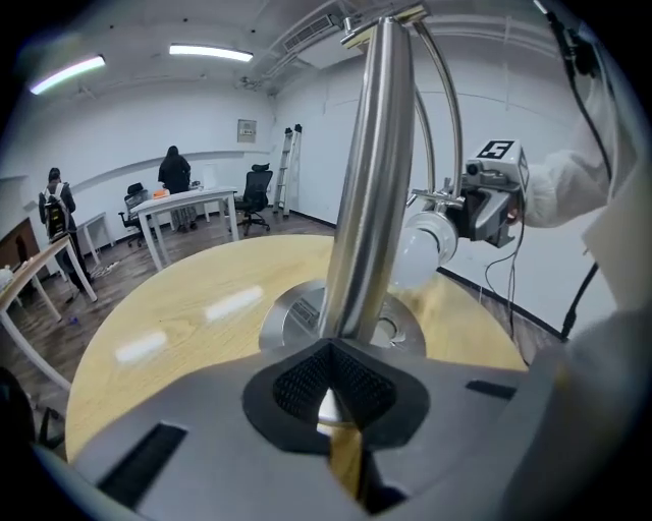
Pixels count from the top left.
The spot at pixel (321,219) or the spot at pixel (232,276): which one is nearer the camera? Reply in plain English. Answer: Of the spot at pixel (321,219) and the spot at pixel (232,276), the one in front from the camera's view is the spot at pixel (232,276).
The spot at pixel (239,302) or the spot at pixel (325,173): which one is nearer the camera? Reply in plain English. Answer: Of the spot at pixel (239,302) and the spot at pixel (325,173), the one in front from the camera's view is the spot at pixel (239,302).
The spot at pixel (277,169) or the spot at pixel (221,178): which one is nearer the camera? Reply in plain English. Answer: Of the spot at pixel (277,169) and the spot at pixel (221,178), the one in front from the camera's view is the spot at pixel (221,178).
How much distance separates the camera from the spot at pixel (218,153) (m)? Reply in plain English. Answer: The camera is separated from the spot at pixel (218,153) by 2.65 metres.
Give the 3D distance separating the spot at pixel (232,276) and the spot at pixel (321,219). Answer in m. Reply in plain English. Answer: The estimated distance from the spot at pixel (321,219) to the spot at pixel (232,276) is 2.91 metres.
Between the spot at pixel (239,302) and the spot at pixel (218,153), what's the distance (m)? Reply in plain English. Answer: The distance from the spot at pixel (239,302) to the spot at pixel (218,153) is 4.27 metres.
